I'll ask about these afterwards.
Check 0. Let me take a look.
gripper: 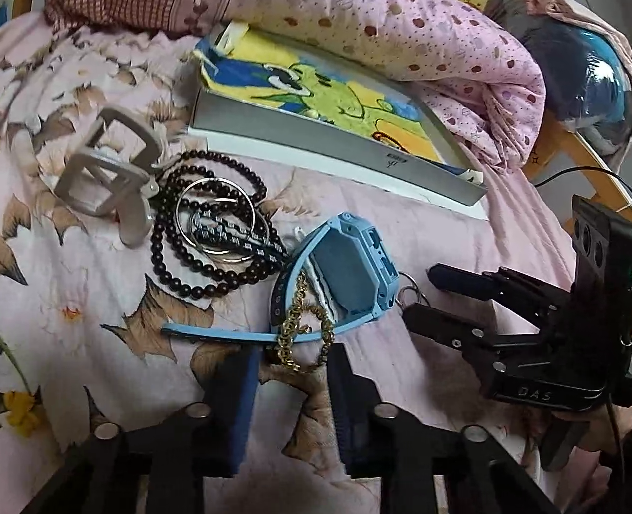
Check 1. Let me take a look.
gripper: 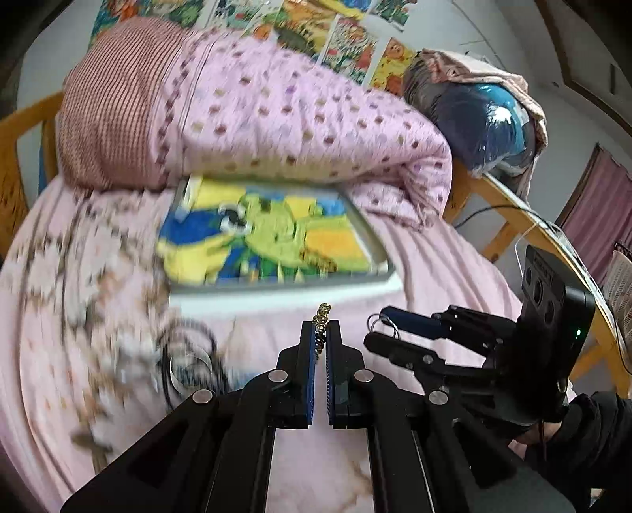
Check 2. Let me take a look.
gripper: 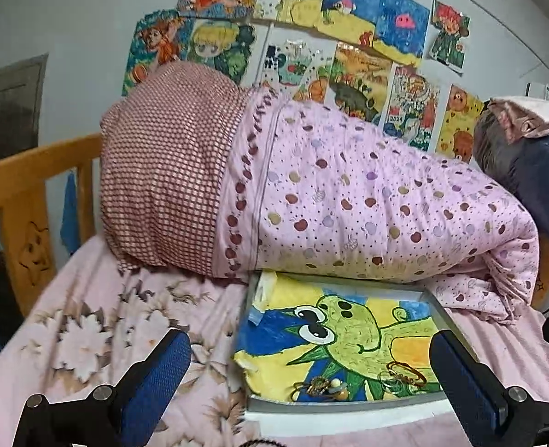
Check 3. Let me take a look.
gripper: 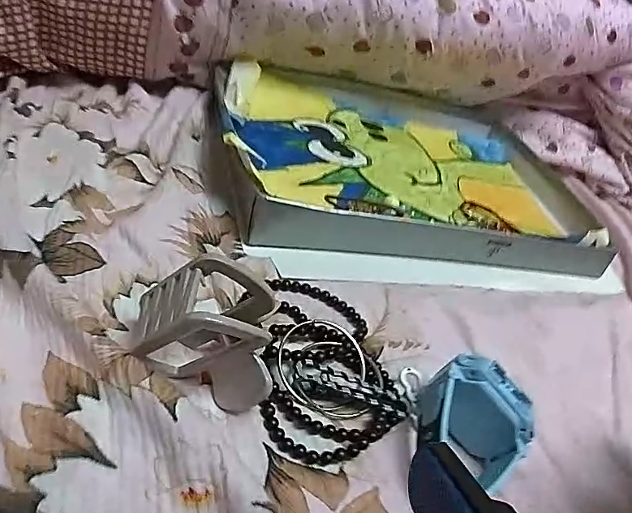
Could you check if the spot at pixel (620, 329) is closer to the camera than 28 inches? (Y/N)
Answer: Y
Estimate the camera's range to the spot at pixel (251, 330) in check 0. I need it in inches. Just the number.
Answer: 5.2
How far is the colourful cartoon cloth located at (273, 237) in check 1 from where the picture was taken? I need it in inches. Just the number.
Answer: 15.6
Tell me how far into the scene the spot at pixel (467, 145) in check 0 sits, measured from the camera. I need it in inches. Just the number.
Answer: 20.1
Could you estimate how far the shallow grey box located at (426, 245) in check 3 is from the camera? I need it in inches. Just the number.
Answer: 13.1
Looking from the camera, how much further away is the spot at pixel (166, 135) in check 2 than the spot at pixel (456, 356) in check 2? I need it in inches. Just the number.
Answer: 14.2
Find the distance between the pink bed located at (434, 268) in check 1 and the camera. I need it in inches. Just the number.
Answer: 18.7
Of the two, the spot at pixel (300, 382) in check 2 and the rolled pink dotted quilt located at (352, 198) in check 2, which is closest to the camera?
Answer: spot at pixel (300, 382) in check 2
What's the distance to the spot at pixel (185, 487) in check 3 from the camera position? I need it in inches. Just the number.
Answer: 6.3
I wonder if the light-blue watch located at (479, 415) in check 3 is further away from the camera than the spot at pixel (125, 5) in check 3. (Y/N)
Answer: N
